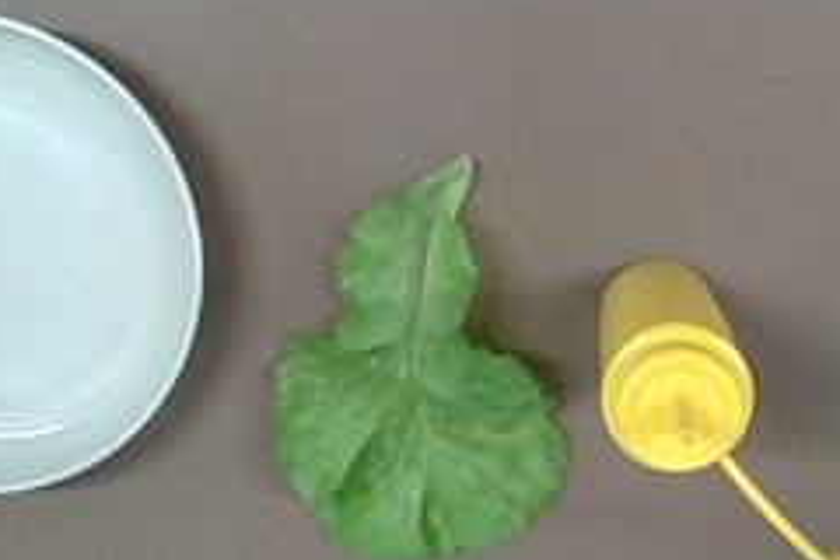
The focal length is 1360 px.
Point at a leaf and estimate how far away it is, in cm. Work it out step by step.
Location: (425, 449)
Edges: (349, 238), (457, 552)
Size in pixels = √((457 − 349)² + (552 − 238)²) = 332 px
Actual size ≈ 14.1 cm
Distance = focal length × actual size ÷ size in pixels = 1360 × 14.1 ÷ 332 = 57.8 cm
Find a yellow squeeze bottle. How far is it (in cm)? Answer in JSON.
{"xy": [673, 376], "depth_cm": 41.3}
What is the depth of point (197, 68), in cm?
55.3
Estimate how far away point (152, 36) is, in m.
0.551
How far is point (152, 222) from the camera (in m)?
0.555
